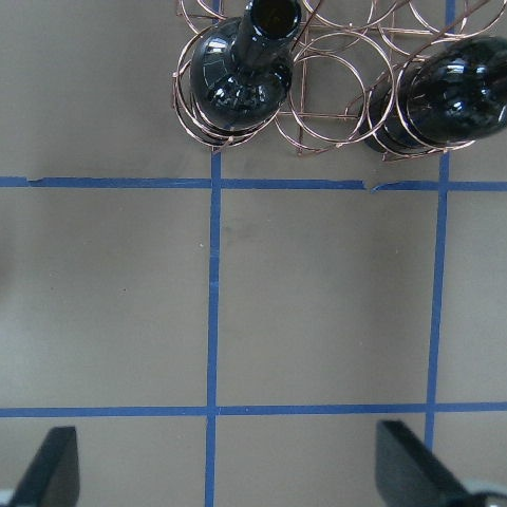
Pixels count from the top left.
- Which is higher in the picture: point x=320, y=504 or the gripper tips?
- The gripper tips
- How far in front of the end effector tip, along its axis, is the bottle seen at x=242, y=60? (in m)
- Approx. 0.141 meters
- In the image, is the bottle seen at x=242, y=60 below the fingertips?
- No
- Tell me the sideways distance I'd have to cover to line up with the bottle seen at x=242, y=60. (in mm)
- Right by 20 millimeters
